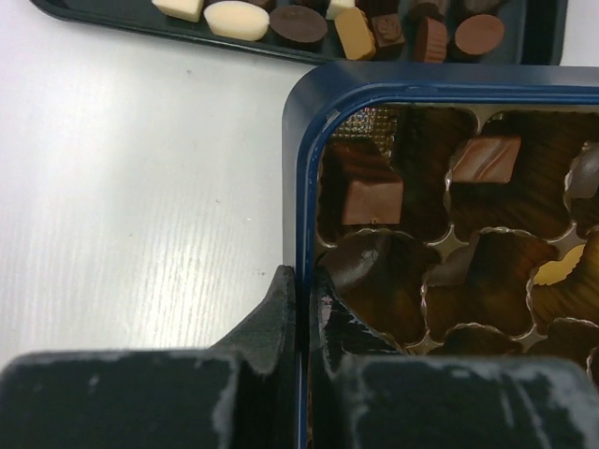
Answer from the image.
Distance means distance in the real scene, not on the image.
distance from the spot at pixel 94,321 to the spot at pixel 94,88 is roughly 15 centimeters
From the viewpoint of this photo, the spot at pixel 94,88 is 26 centimeters away.
Going straight from the spot at pixel 314,348 to the spot at pixel 571,92 covers 9 centimeters.
In this image, the depth of the spot at pixel 571,92 is roughly 10 centimeters.
Going straight from the spot at pixel 103,193 to the spot at pixel 90,367 covers 25 centimeters.
The scene depth at the spot at pixel 216,304 is 25 centimeters.
